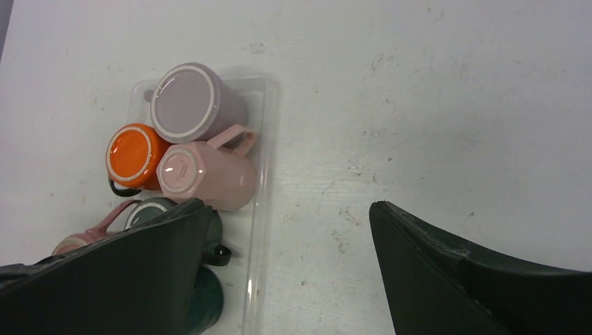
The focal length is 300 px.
Question: How much distance separates the camera from the point at 482,157? (Unit: mm)
Answer: 336 millimetres

Question: How much distance separates the camera from the point at 342,124? (Unit: mm)
Answer: 389 millimetres

Question: How much distance separates the camera from the point at 474,190? (Unit: mm)
Answer: 333 millimetres

Question: How much distance separates the camera from the point at 158,313? (Unit: mm)
Answer: 95 millimetres

Question: How much distance separates the camera from the point at 330,132? (Unit: mm)
Answer: 392 millimetres

Question: How much distance separates the camera from the point at 351,155? (Unit: mm)
Answer: 380 millimetres

